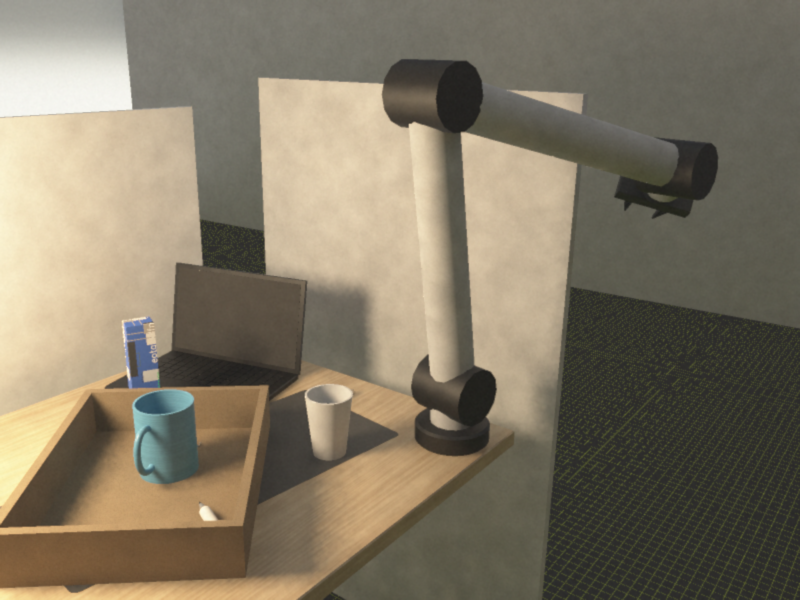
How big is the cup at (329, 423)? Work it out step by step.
Actual span: about 11.9 cm
Edge pixels: (329, 384), (329, 459)
Span in pixels = 459 - 384 = 75 px
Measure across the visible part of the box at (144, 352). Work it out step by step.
Actual span: about 4.8 cm
Edge pixels: (126, 354), (156, 351)
Span in pixels = sqrt((156 - 126)^2 + (354 - 351)^2) = 30 px
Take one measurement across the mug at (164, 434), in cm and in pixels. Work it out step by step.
Actual span: about 14.3 cm
Edge pixels: (161, 390), (168, 483)
Span in pixels = sqrt((168 - 161)^2 + (483 - 390)^2) = 93 px
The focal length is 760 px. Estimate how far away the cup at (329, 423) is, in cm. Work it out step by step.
Distance = focal length * actual span / span in pixels = 760 * 11.9 / 75 = 120.6 cm
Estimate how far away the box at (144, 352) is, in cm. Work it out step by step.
Distance = focal length * actual span / span in pixels = 760 * 4.8 / 30 = 121.6 cm
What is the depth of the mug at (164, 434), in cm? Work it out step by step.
Distance = focal length * actual span / span in pixels = 760 * 14.3 / 93 = 116.9 cm
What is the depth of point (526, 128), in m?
1.099
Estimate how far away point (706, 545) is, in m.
2.157
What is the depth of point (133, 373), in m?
1.280
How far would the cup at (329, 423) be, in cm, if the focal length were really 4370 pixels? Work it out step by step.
Distance = focal length * actual span / span in pixels = 4370 * 11.9 / 75 = 693.4 cm
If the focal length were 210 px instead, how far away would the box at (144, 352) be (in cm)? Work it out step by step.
Distance = focal length * actual span / span in pixels = 210 * 4.8 / 30 = 33.6 cm
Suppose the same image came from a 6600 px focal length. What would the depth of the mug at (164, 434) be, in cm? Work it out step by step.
Distance = focal length * actual span / span in pixels = 6600 * 14.3 / 93 = 1014.8 cm
